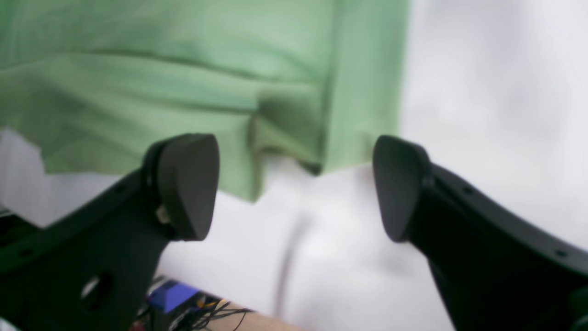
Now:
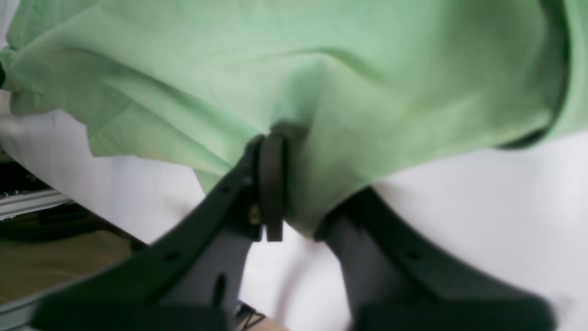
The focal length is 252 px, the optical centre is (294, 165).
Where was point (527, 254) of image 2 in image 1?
[341, 233]
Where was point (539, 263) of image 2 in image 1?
[346, 237]
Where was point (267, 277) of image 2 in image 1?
[195, 267]
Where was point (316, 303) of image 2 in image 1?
[231, 280]
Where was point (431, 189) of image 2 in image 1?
[295, 199]
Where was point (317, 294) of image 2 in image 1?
[232, 274]
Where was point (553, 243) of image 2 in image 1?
[351, 225]
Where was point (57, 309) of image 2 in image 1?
on the gripper
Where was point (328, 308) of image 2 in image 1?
[239, 282]
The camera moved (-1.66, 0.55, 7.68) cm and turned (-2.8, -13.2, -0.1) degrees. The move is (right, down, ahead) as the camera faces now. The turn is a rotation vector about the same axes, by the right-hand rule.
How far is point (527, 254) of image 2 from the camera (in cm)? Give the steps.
Same point in image 1: (341, 233)
Lens distortion: small
With the camera's turn undone = (341, 233) rotated by (2.8, 13.2, 0.1) degrees = (404, 225)
Disparity in x = 404 - 527 = -123 px
Pixels from centre = 404 - 294 = 110 px
Depth = (focal length * move right - pixels from centre * move ahead) / disparity = (252 * (-1.66) - 110 * 7.68) / (-123) = (-418.32 - 844.8) / (-123) = -1263.12 / (-123) = 10.3 cm
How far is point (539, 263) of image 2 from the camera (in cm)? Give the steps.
Same point in image 1: (346, 237)
Lens distortion: small
With the camera's turn undone = (346, 237) rotated by (2.8, 13.2, 0.1) degrees = (409, 229)
Disparity in x = 409 - 539 = -130 px
Pixels from centre = 409 - 294 = 115 px
Depth = (focal length * move right - pixels from centre * move ahead) / disparity = (252 * (-1.66) - 115 * 7.68) / (-130) = (-418.32 - 883.2) / (-130) = -1301.52 / (-130) = 10.0 cm
